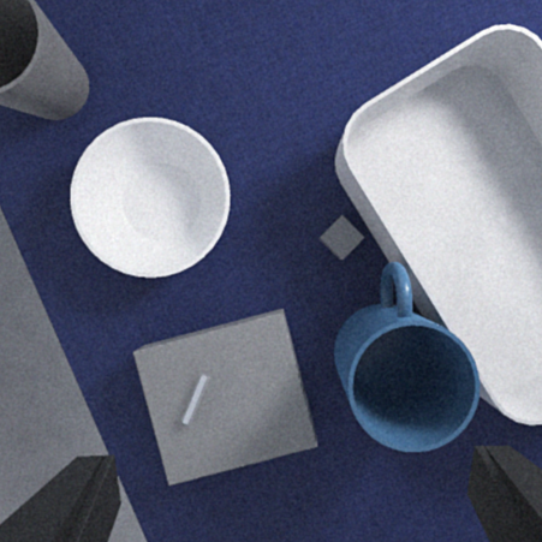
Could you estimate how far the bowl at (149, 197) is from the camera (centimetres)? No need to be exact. 43
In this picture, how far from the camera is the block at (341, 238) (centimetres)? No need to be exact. 40
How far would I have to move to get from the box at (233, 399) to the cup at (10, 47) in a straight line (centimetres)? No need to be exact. 33
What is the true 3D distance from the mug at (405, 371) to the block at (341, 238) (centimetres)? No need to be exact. 13
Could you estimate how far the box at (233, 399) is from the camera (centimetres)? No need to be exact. 40
